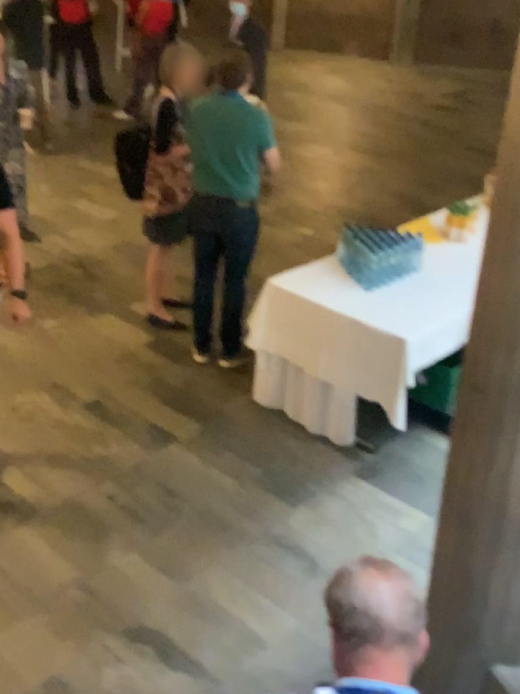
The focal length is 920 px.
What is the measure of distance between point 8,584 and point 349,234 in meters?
2.46

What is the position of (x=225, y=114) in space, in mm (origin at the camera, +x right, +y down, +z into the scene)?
(-181, -1209, 4758)

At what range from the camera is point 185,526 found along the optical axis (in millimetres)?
4034

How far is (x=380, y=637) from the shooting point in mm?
1771

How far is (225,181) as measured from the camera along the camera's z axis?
487 cm

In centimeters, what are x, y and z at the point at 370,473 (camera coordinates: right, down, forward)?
(53, 60, 450)

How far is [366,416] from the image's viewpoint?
4767 mm

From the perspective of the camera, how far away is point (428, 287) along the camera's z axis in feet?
15.5

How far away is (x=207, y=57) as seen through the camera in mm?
4819

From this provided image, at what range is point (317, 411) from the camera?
4722mm

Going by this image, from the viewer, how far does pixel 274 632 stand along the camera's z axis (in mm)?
3561

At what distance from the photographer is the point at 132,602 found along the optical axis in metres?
3.63

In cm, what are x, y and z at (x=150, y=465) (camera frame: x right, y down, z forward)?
(-52, 55, 439)

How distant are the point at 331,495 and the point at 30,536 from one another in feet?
4.46
